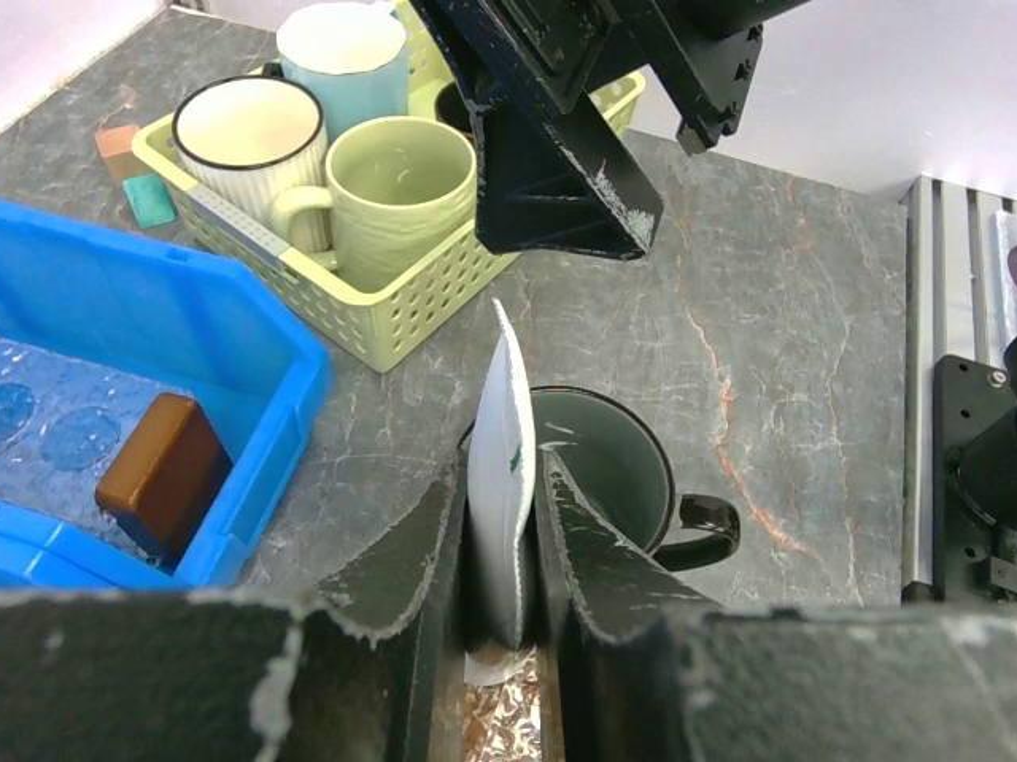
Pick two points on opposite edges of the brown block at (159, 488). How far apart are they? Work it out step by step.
True span ≈ 6.3 cm
Opposite edges: (129, 535), (206, 417)
Span in pixels = √((206 - 129)² + (535 - 417)²) = 141 px
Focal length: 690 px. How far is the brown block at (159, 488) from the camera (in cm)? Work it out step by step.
Depth = focal length · true span / span in pixels = 690 · 6.3 / 141 = 30.8 cm
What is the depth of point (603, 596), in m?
0.07
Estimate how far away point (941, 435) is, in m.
0.43
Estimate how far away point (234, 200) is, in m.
0.40
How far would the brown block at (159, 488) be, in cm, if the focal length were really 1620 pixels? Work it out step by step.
Depth = focal length · true span / span in pixels = 1620 · 6.3 / 141 = 72.4 cm
